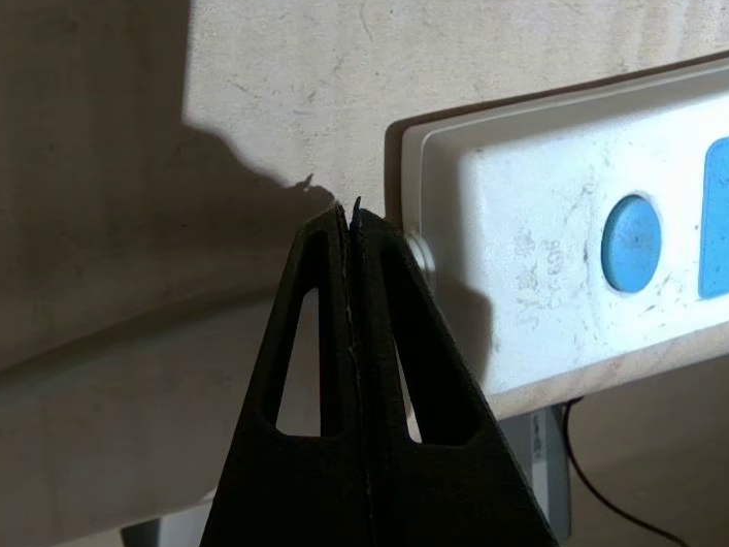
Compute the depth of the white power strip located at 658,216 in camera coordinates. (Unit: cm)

16.2 centimetres.

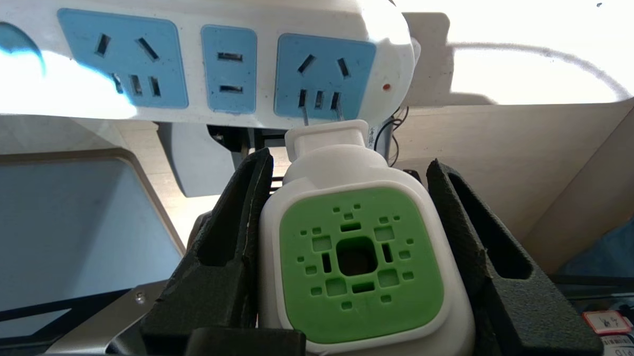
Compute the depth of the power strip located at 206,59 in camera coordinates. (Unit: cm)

11.9 centimetres.

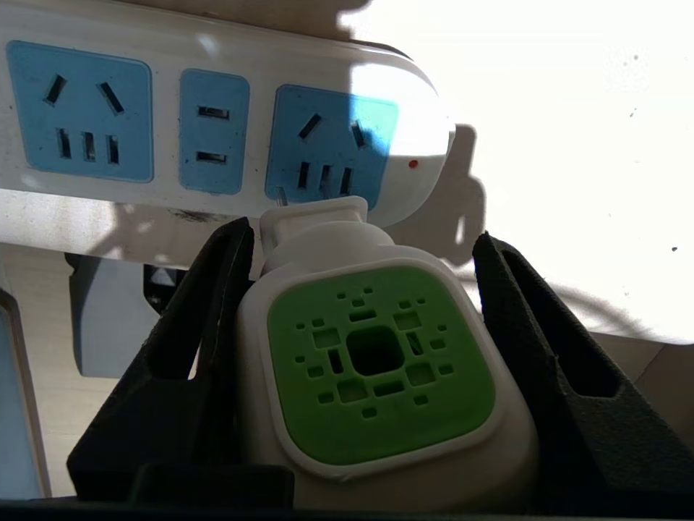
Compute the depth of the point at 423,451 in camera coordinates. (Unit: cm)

7.4 centimetres.

